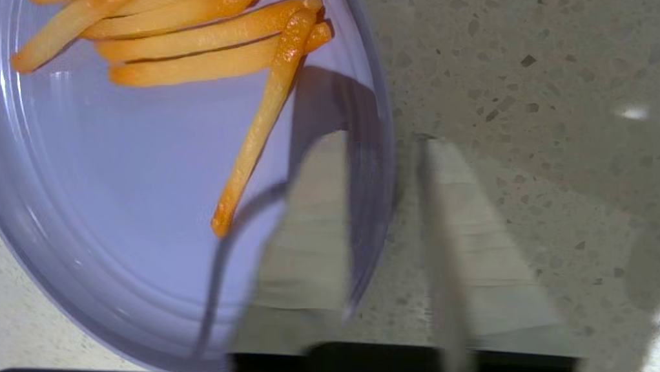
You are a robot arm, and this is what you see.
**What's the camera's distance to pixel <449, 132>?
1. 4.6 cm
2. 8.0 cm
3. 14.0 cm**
3

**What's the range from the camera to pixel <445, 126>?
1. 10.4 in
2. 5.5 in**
2

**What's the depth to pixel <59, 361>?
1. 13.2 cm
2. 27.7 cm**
2

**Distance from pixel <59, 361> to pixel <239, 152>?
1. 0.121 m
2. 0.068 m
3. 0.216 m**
3

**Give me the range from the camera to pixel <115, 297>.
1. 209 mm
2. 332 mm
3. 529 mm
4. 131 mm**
1

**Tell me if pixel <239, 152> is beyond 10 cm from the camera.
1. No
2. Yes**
2

